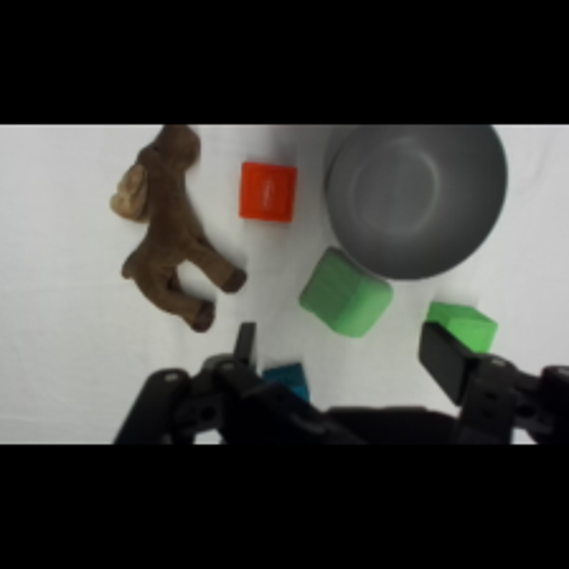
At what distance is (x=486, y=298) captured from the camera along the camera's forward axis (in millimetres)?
398

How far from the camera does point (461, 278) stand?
0.390 metres

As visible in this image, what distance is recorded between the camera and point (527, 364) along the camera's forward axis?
0.425 m

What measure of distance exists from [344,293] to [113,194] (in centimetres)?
29.6

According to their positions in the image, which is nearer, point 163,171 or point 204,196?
point 163,171

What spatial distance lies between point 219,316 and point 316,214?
0.592 ft

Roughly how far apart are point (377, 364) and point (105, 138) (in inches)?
17.16

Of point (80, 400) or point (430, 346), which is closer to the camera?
point (430, 346)

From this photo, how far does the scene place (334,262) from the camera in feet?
1.206

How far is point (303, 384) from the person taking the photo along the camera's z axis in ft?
1.257

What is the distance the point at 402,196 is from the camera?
1.172 feet

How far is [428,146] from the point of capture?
335mm

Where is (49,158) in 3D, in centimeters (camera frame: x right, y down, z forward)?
(-26.9, -14.8, 35.1)

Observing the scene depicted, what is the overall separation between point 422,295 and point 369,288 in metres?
0.094

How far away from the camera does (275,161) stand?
13.82 inches

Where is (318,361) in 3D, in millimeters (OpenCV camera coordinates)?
(46, 102, 424)

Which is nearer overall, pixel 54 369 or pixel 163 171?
pixel 163 171

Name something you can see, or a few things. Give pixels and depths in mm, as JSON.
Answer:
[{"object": "grey bowl", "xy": [412, 196], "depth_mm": 357}, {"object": "red-orange block", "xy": [267, 191], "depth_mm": 313}, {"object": "deer", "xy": [174, 229], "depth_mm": 321}]
